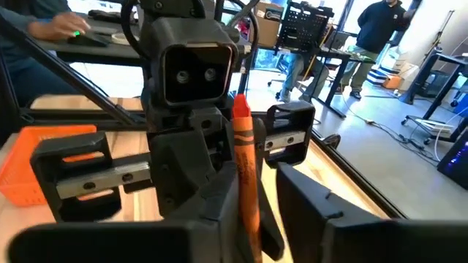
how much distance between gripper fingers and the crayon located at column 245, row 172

around 1 centimeter

